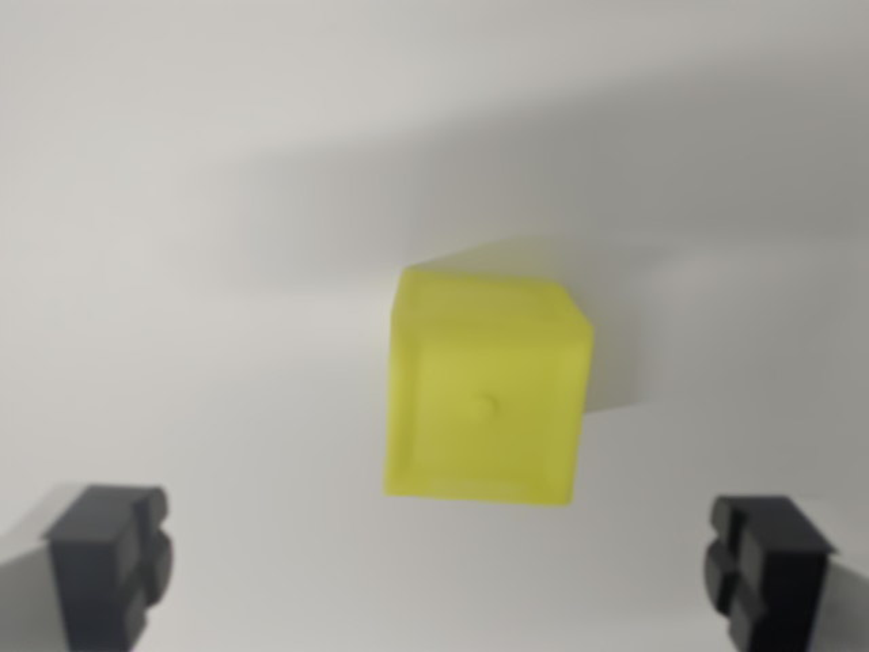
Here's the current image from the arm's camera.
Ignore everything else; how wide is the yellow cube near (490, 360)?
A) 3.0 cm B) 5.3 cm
B
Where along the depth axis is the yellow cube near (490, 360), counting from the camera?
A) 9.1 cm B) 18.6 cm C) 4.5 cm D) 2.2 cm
B
